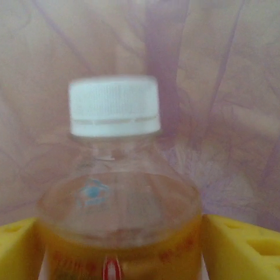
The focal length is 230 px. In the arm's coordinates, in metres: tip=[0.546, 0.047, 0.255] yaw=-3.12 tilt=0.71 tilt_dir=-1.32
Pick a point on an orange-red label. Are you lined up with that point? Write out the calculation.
Orange-red label: at (114, 266)
Where the gripper would land if lowered vertically: (123, 227)
Error right in the picture ≈ 0.002 m
Error up in the picture ≈ -0.008 m
Picture right, in the arm's axes = (cos(yaw), sin(yaw)) = (cos(-3.12), sin(-3.12)) = (-1.000, -0.022)
Picture up, in the arm's axes = (-sin(yaw), cos(yaw)) = (0.022, -1.000)
Move = error right × picture right + error up × picture up = 0.002 × (-1.000, -0.022) + (-0.008) × (0.022, -1.000) = (-0.002, 0.008) m
Goal = tip + move = (0.546, 0.047) + (-0.002, 0.008) = (0.544, 0.055) m
Distance to move = √((-0.002)² + 0.008²) = 0.008 m
Lined up (within 0.02 m)? 0.008 < 0.02, so yes
